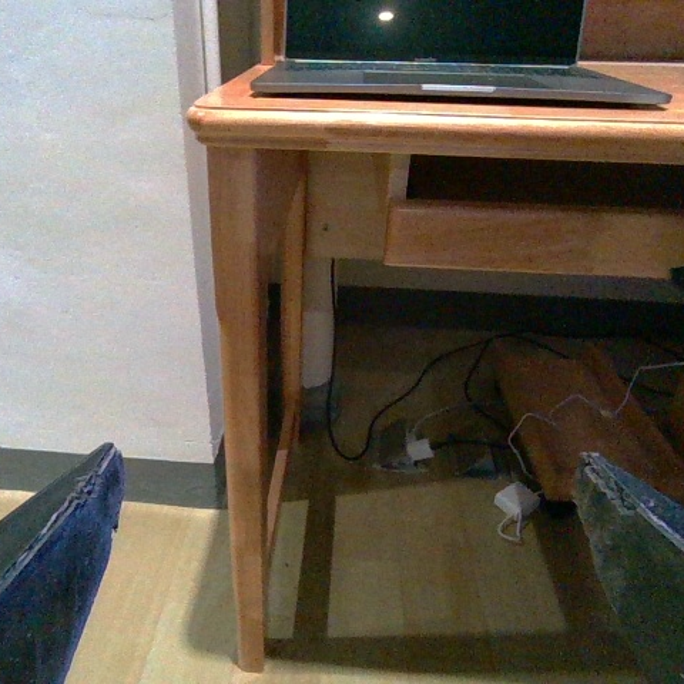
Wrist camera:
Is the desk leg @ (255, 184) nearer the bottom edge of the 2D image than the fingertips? No
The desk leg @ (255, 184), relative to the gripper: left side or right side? Left
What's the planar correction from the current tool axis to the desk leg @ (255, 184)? 3.9 centimeters left, 3.3 centimeters down
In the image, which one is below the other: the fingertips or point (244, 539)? Point (244, 539)
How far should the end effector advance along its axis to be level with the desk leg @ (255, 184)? 34.2 centimeters
